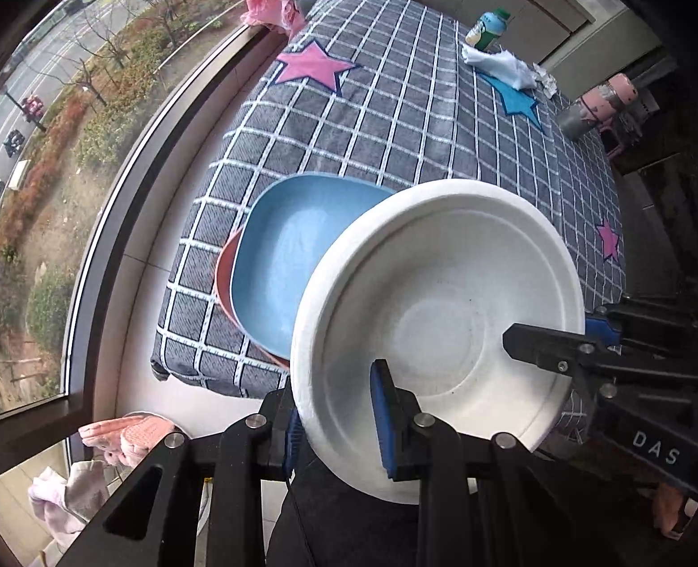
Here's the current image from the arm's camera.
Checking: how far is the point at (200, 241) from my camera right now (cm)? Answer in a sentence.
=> The point at (200, 241) appears at a camera distance of 20.4 centimeters.
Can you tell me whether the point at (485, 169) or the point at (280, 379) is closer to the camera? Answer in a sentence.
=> The nearer to the camera, of the point at (485, 169) and the point at (280, 379), is the point at (280, 379).
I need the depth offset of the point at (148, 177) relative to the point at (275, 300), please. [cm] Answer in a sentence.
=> The depth offset of the point at (148, 177) relative to the point at (275, 300) is 32.4 centimeters.
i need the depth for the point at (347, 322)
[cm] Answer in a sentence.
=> From where the picture was taken, the point at (347, 322) is about 9.8 centimeters away.
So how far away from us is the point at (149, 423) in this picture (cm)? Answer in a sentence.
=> The depth of the point at (149, 423) is 49.5 centimeters.
